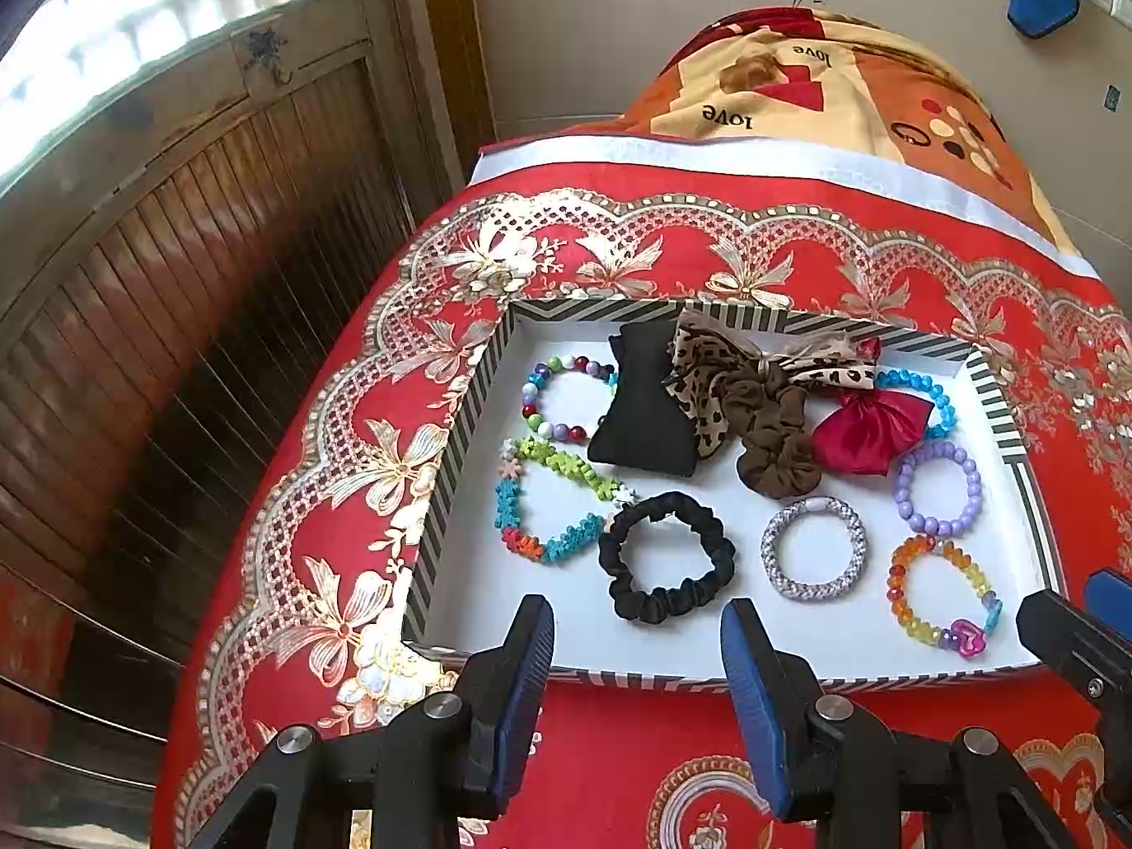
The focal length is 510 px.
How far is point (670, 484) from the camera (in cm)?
27.4
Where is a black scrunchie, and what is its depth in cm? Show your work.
Location: (652, 606)
Edges: (646, 500), (686, 612)
Size in the image = √((686 − 646)² + (612 − 500)²) = 119 px
Physical size ≈ 5.6 cm
Distance from the camera = focal length × physical size ÷ size in the image = 510 × 5.6 ÷ 119 = 24.0 cm
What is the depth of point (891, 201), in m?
0.374
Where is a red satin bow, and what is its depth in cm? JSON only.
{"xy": [877, 424], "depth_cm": 26.6}
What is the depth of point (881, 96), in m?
0.429
